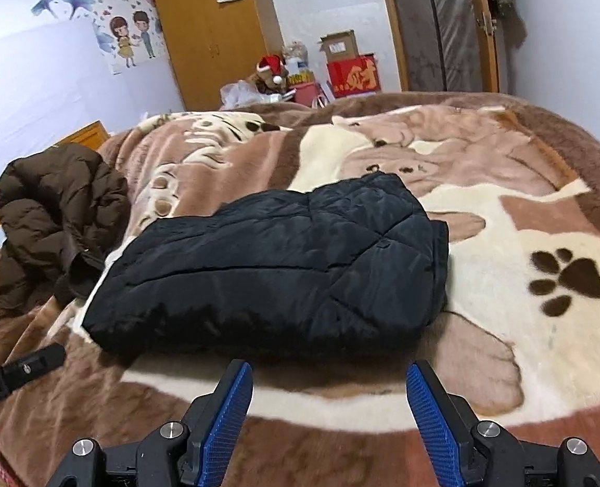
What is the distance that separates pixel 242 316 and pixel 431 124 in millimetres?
756

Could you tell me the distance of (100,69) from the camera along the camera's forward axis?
5.048ft

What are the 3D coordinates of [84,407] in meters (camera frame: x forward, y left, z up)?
(0.338, 0.320, -0.218)

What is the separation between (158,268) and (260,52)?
2223mm

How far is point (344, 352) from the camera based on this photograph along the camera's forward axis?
0.29 m

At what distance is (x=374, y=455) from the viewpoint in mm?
227

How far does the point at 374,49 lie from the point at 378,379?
2.79 m

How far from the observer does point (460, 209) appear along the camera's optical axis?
49.2 cm

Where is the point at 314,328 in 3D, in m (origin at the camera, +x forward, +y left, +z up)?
(0.293, -0.013, -0.079)

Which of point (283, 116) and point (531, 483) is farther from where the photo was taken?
point (283, 116)

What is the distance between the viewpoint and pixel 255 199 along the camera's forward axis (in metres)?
0.46

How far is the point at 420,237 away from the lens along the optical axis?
326 millimetres

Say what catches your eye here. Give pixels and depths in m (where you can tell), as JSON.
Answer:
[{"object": "door", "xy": [439, 11]}, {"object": "wardrobe", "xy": [216, 26], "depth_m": 1.979}]

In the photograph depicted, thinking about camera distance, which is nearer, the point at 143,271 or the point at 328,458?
the point at 328,458

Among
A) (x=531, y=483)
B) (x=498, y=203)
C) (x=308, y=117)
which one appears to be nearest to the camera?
(x=531, y=483)

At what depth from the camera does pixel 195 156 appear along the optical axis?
0.78m

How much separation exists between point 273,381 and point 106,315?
0.27 metres

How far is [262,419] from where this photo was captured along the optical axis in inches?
11.52
